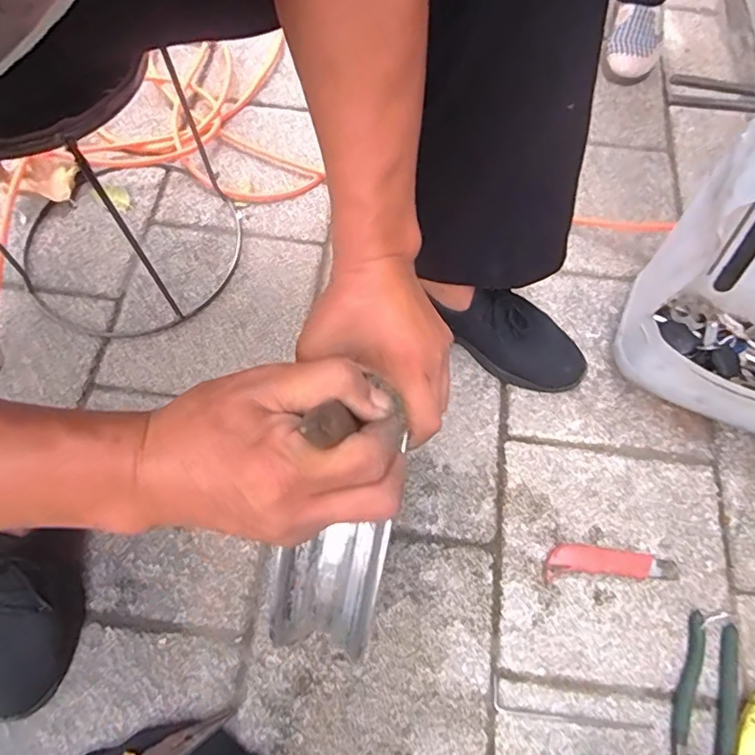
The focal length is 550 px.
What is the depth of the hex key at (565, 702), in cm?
54.0
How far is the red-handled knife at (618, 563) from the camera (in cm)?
59.5
